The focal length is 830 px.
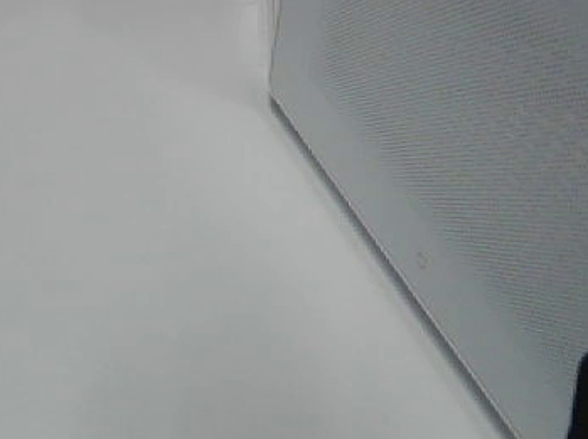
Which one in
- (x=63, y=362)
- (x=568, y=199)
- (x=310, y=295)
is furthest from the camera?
(x=310, y=295)

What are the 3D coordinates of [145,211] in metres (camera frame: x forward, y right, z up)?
(0.472, -0.085, 0.005)

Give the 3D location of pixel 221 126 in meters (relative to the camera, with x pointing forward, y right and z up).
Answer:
(0.523, -0.046, 0.059)

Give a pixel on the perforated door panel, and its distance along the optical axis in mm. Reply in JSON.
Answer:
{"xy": [514, 121], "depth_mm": 343}

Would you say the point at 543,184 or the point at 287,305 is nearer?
the point at 543,184

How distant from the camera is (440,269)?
42.3 cm

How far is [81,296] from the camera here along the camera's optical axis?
0.429 m

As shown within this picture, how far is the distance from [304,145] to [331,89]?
58 mm

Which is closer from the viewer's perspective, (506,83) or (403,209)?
(506,83)

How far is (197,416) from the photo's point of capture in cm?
39.2

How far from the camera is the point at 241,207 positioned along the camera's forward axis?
1.578ft

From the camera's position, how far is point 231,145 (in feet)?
1.682

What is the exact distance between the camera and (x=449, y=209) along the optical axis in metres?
0.400

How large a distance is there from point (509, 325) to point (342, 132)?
14.8 centimetres

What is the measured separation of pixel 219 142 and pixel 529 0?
24.1 centimetres

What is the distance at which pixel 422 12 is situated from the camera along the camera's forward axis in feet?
1.234

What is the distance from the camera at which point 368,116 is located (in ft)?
1.450

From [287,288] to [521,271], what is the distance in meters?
0.130
